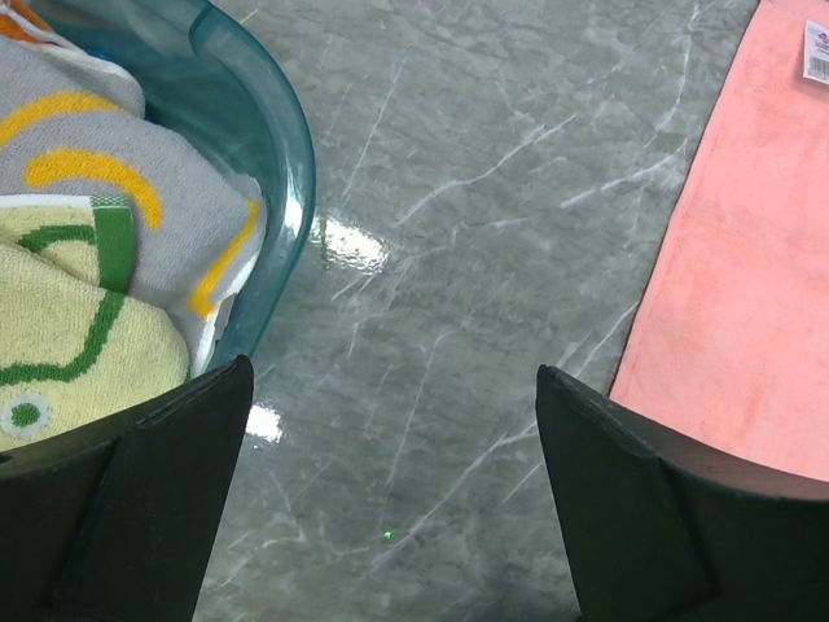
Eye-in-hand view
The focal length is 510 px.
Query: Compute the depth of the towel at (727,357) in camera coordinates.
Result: 32.9 centimetres
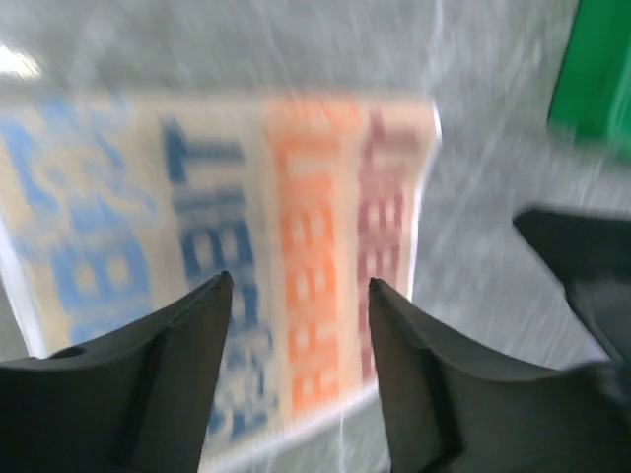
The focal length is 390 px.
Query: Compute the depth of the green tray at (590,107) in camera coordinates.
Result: 35.7 centimetres
